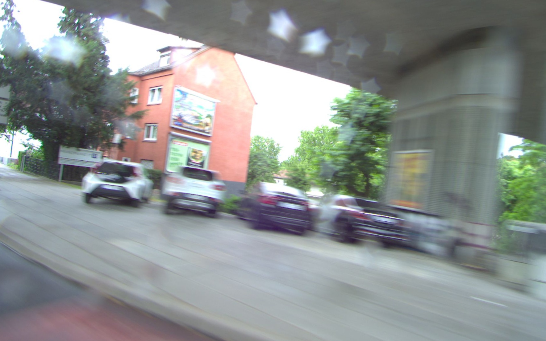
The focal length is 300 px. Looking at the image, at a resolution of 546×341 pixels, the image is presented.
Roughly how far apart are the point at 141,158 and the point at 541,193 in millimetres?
36104

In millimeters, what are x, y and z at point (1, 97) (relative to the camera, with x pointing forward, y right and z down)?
(16351, -14519, -3744)

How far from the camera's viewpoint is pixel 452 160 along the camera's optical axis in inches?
342

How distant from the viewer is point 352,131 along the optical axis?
24.3 m

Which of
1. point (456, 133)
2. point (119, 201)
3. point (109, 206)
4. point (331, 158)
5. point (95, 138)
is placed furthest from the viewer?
point (331, 158)

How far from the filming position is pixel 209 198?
931 centimetres

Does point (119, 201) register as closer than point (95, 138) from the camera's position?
Yes

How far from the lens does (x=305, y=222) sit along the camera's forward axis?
847cm

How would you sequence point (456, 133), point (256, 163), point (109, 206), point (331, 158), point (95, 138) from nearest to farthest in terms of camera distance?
1. point (456, 133)
2. point (109, 206)
3. point (95, 138)
4. point (331, 158)
5. point (256, 163)

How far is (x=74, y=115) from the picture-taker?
17.5 metres

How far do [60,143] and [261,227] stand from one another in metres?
16.4

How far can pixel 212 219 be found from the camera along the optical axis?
9.64 metres

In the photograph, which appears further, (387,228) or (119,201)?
(119,201)

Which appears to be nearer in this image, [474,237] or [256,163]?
[474,237]

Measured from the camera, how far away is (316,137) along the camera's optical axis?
72817 millimetres

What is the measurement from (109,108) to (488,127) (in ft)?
59.6

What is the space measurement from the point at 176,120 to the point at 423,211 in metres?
18.5

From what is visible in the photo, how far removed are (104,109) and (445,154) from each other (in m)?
18.2

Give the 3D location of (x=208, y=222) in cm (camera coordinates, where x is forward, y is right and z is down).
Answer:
(913, -196, 151)

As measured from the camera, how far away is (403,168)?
1044 cm

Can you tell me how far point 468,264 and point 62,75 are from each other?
19.2m

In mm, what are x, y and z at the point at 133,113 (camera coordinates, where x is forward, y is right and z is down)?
(25178, -11480, -4504)

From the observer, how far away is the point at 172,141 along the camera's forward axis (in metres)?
22.5
